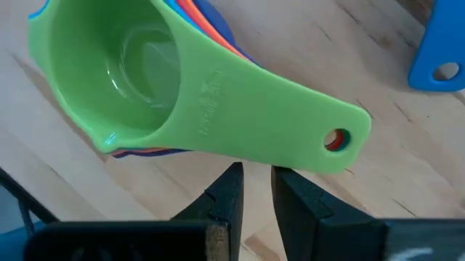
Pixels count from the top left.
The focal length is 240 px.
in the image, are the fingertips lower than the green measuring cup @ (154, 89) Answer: yes
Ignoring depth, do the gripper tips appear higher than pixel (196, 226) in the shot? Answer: yes
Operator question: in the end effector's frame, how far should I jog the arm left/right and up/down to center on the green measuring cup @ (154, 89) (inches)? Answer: 2.1 inches to the left, 1.3 inches up
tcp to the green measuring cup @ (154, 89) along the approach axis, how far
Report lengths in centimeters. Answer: 2.8 centimeters
